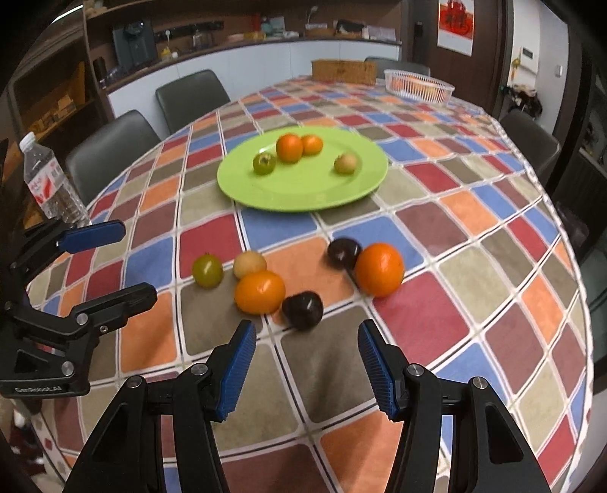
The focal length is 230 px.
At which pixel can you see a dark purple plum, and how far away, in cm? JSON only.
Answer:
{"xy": [302, 310], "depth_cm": 15.4}

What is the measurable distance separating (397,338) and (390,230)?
11.0 centimetres

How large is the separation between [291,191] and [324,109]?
1.166 ft

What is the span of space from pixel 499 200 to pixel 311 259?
11.85 inches

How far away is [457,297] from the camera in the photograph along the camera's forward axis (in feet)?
0.566

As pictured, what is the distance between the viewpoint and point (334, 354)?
154mm

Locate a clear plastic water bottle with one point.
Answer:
[49, 180]

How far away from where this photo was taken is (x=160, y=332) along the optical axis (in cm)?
16.7

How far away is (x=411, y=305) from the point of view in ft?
0.566

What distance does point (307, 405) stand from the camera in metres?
0.133

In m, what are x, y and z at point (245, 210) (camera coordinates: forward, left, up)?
(0.252, 0.069, 0.057)

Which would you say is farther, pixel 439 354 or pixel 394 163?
pixel 394 163

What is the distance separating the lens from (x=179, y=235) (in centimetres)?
23.7

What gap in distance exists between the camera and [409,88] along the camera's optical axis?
57.4cm

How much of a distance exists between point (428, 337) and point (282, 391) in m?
0.114

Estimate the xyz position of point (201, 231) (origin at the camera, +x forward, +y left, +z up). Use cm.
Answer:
(23.7, 11.6, 3.3)

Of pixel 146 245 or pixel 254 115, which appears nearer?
pixel 146 245

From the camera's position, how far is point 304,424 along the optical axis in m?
0.125

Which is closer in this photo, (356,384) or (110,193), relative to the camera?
(356,384)
